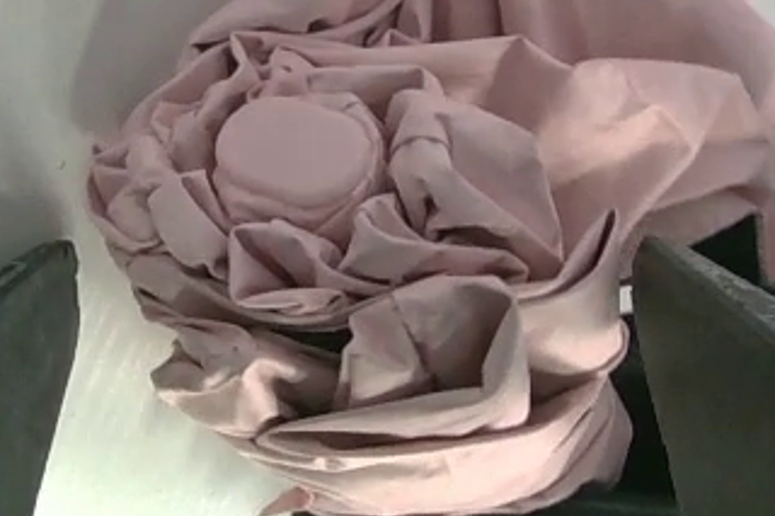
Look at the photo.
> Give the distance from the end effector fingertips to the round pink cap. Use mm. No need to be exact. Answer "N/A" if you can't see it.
22
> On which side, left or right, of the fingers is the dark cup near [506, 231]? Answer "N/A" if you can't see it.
N/A
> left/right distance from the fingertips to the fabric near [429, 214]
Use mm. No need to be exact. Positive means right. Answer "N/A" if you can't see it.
12
